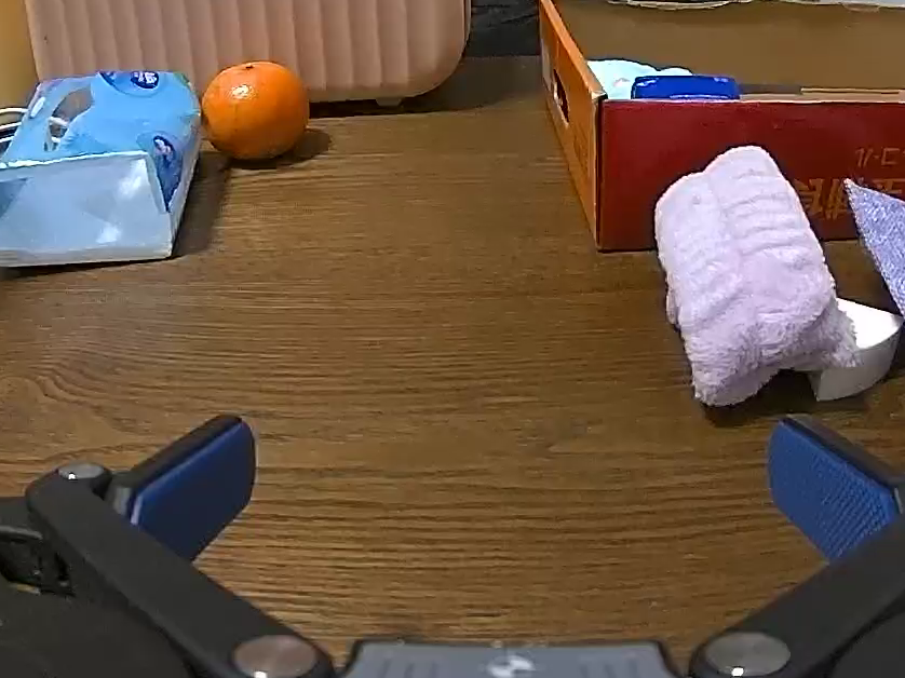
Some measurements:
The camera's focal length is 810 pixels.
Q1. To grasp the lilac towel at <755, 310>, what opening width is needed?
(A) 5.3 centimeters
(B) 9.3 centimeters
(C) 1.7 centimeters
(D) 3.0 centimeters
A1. A

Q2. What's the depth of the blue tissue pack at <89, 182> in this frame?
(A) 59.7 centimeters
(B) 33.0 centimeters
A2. B

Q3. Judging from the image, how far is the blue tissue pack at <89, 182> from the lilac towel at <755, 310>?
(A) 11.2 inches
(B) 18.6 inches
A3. A

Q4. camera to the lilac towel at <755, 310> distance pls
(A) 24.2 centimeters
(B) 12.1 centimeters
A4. A

